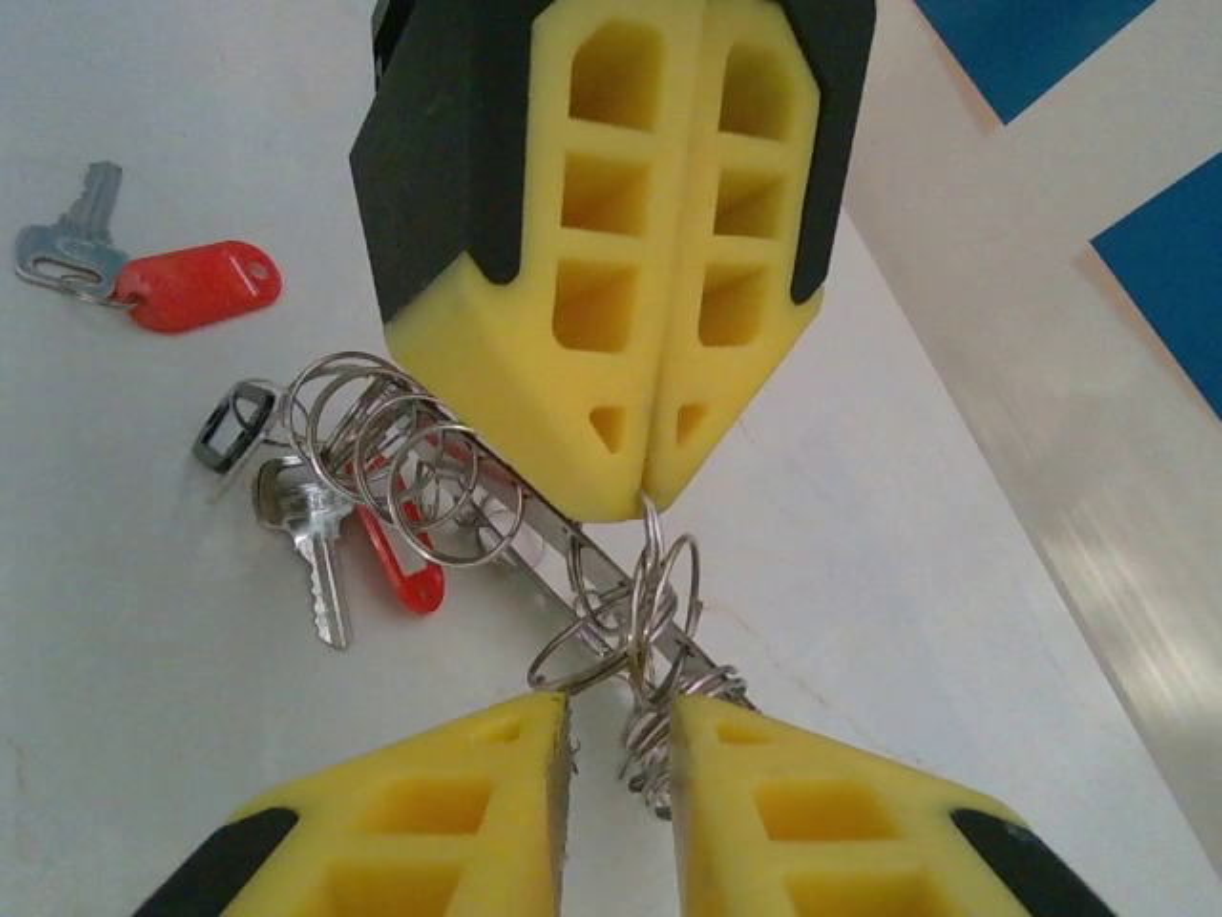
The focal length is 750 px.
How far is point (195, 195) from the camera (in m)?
0.233
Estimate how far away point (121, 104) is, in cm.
23.3
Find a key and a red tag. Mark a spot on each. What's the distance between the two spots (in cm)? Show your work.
Key: pixel (69, 256), depth ≈ 19.5 cm
Red tag: pixel (193, 287), depth ≈ 20.9 cm
Difference across the image ≈ 2.6 cm
Depth difference = 20.9 - 19.5 = 1.4 cm
Total distance = √(difference across the image² + depth difference²) = √(2.6² + 1.4²) = 3.0 cm
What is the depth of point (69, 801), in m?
0.142
